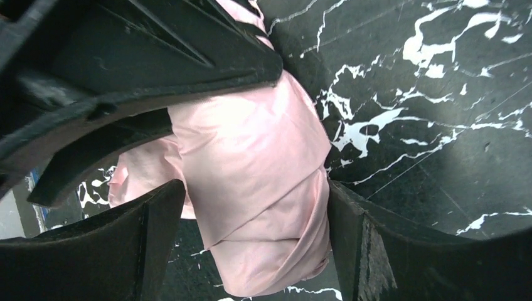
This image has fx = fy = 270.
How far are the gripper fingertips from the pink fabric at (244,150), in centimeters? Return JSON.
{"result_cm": 3.9}

